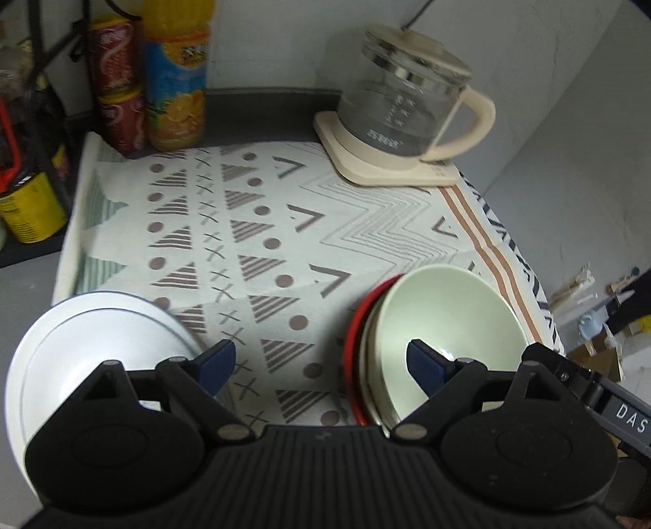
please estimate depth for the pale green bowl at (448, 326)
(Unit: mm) 230 mm from the camera.
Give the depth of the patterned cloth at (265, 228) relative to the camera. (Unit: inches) Looks like 12.5 in.
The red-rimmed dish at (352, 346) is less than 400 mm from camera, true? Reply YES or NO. YES
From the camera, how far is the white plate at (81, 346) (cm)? It's 18.8 cm away.
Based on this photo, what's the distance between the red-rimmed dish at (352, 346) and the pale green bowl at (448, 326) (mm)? ~92 mm
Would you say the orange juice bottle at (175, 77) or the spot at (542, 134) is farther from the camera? The spot at (542, 134) is the farther one.
